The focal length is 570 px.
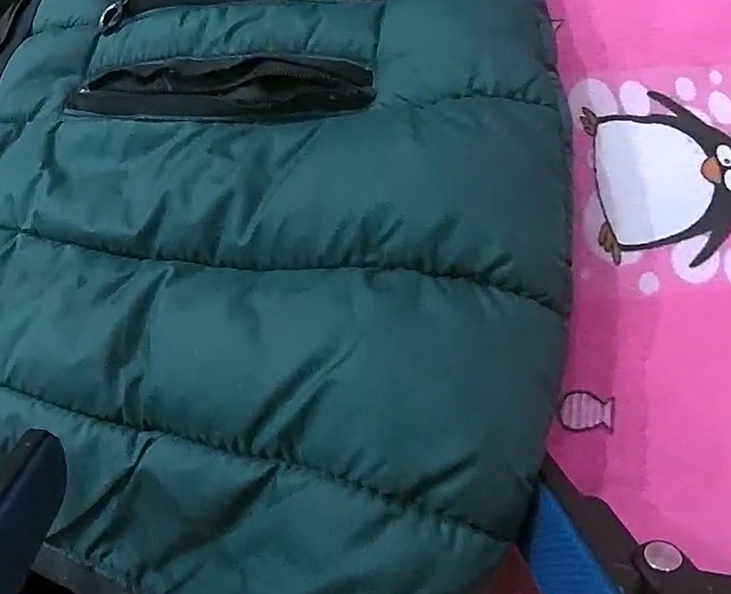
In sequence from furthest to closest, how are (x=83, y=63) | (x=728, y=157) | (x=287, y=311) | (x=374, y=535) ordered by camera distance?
(x=83, y=63) → (x=728, y=157) → (x=287, y=311) → (x=374, y=535)

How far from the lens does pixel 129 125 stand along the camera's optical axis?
0.500 feet

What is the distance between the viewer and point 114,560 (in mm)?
110

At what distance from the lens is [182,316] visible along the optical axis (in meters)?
0.12

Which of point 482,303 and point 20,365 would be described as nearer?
point 482,303

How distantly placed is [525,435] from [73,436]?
0.333ft

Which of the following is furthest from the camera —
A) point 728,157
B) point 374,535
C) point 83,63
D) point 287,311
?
point 83,63

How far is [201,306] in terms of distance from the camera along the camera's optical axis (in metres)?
0.12

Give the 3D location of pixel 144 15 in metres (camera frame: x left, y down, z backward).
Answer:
(0.079, -0.105, -0.179)

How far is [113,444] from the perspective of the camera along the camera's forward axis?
0.12m

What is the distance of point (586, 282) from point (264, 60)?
10.8 cm

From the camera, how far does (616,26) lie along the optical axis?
162 millimetres

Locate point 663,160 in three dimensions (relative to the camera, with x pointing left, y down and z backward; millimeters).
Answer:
(-87, -38, -143)

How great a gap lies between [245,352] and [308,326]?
0.55 inches

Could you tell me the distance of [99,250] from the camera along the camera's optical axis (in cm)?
13.8

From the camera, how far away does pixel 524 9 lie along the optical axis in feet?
0.46

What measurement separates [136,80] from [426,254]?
11.9 cm

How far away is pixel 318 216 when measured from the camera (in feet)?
0.40

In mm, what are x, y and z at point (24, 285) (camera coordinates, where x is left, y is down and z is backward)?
(95, -3, -138)

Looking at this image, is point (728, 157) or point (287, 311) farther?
point (728, 157)

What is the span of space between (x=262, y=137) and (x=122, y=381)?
69 millimetres

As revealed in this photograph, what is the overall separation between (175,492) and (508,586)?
0.284ft

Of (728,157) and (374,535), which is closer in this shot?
(374,535)
